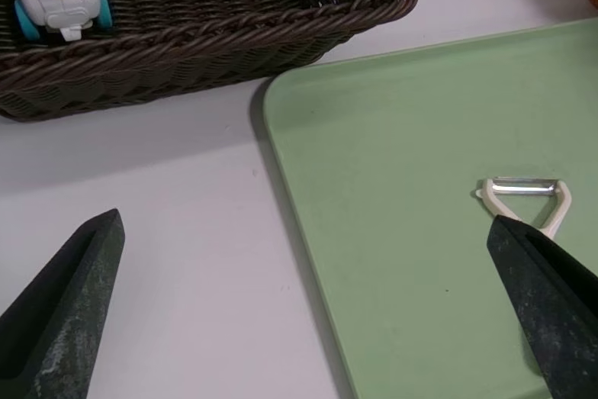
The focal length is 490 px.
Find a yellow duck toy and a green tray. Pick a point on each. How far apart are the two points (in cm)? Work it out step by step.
Yellow duck toy: at (62, 2), depth ≈ 30.4 cm
Green tray: at (405, 124), depth ≈ 37.1 cm
Gap across the image ≈ 23.9 cm
Depth gap = 37.1 - 30.4 = 6.7 cm
Distance = √(gap across the image² + depth gap²) = √(23.9² + 6.7²) = 24.8 cm
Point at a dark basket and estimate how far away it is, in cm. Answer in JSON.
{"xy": [218, 25], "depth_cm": 25.5}
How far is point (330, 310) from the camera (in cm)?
31.2
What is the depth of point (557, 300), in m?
0.094
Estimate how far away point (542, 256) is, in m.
0.104
